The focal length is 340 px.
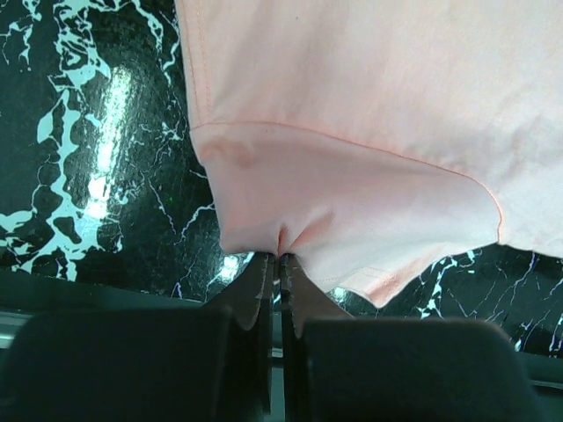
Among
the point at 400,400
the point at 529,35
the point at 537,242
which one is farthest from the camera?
the point at 537,242

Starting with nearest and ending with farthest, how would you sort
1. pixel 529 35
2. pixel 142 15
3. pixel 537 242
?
pixel 142 15 → pixel 529 35 → pixel 537 242

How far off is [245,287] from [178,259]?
122 mm

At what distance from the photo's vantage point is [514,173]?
9.09 inches

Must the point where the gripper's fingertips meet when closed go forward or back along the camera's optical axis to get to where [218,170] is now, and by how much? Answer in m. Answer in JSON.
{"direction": "forward", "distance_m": 0.035}

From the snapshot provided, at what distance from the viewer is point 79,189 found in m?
0.18

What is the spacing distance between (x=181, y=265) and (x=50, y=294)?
0.08 metres

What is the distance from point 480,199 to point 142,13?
0.23m

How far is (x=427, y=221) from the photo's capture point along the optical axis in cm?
20.9

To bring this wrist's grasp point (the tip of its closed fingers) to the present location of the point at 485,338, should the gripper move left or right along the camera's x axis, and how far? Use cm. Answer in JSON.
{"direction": "right", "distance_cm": 2.1}

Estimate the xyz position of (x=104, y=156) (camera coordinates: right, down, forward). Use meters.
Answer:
(-0.095, -0.030, 0.181)

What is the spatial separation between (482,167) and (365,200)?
0.09 metres

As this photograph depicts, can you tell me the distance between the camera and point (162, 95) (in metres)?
0.18

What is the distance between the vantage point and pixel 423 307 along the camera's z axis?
266 millimetres

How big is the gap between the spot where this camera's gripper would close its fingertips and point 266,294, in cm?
5.1

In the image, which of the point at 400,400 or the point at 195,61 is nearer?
the point at 400,400

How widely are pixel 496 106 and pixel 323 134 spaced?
118 mm

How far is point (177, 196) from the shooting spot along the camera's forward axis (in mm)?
196

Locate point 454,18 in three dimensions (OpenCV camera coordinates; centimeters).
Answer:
(9.9, -11.3, 19.7)

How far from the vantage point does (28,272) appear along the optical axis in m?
0.19

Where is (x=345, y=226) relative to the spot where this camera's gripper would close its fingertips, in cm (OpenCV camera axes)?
(3.6, -1.3, 4.0)

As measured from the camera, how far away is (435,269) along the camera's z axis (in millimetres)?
257

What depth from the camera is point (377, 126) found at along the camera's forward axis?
0.20m

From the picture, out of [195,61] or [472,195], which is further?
[472,195]

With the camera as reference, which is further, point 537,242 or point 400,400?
point 537,242

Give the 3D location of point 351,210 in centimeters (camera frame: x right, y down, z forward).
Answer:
(3.8, -0.2, 19.1)

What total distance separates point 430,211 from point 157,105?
168 millimetres
